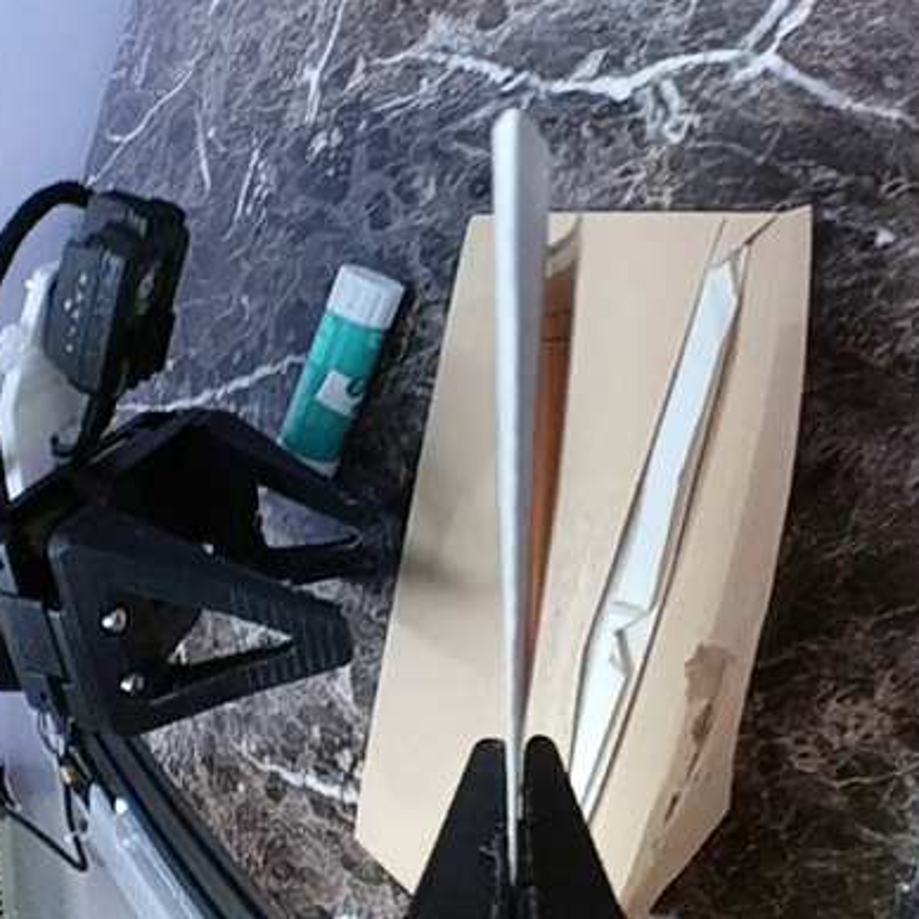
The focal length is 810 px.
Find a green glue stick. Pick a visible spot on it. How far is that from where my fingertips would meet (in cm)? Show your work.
Where the fingertips would meet: pixel (514, 769), depth: about 9.4 cm
Green glue stick: pixel (368, 297), depth: about 26.2 cm
Ahead = object depth - fingertip depth = 26.2 - 9.4 = 16.8 cm
Right of the fingertips: about -4.7 cm
Down from the fingertips: about -7.1 cm
Total distance = sqrt(ahead^2 + right^2 + down^2) = sqrt(16.8^2 + (-4.7)^2 + (-7.1)^2) = 18.8 cm
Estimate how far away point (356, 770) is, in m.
0.257
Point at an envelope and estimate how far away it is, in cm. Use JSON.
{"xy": [683, 337], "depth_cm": 19.0}
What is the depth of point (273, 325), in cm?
34.3
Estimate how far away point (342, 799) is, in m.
0.261
